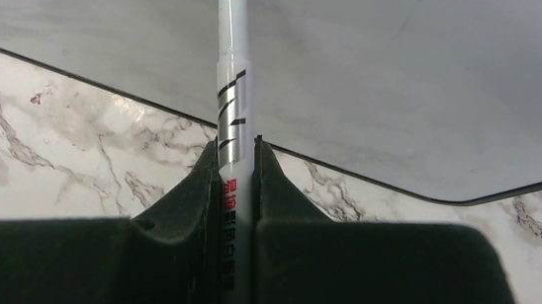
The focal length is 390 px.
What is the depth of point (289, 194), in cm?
9.3
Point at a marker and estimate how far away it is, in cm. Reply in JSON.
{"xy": [234, 141], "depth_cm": 10.9}
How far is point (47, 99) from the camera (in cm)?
26.3
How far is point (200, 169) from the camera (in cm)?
11.2
